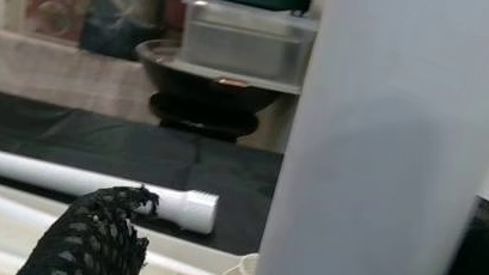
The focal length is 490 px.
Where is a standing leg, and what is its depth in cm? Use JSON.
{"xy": [384, 170], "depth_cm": 6.5}
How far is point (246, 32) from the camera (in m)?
0.91
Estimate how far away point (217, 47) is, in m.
0.92
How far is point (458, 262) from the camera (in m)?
0.08
